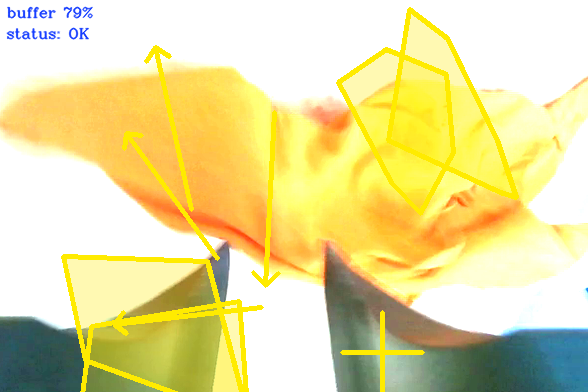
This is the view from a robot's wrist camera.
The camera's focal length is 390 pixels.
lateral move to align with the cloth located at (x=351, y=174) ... Right by 5 centimeters
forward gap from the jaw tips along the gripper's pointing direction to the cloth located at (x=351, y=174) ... 10 centimeters
